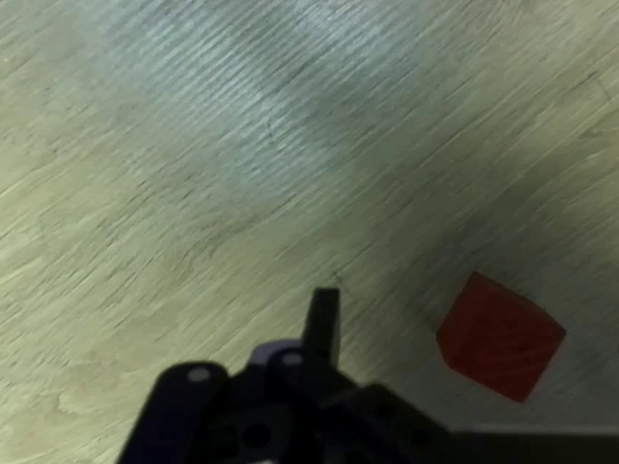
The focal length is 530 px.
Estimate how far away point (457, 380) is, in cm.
27.2
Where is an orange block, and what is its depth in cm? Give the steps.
Position in the image: (501, 336)
Edge pixels: (449, 310), (547, 367)
Size in pixels = sqrt((547 - 449)**2 + (367 - 310)**2) = 113 px
Physical size ~ 5.2 cm
Depth = focal length * physical size / size in pixels = 530 * 5.2 / 113 = 24.4 cm
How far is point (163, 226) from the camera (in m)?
0.257
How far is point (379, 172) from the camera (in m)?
0.254
